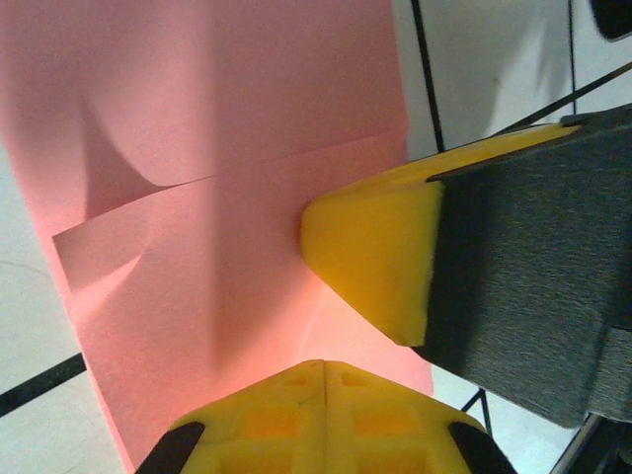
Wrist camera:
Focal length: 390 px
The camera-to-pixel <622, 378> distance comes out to 7.4 centimetres.
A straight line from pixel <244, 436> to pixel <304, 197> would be 5.9 centimetres long.
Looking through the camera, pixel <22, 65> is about 6.6 centimetres away.
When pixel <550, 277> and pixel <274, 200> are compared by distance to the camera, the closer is pixel <550, 277>.
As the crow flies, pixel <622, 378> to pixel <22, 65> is 12.2 centimetres.
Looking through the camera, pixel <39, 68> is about 6.7 centimetres away.
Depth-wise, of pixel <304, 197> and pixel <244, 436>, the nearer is pixel <244, 436>.
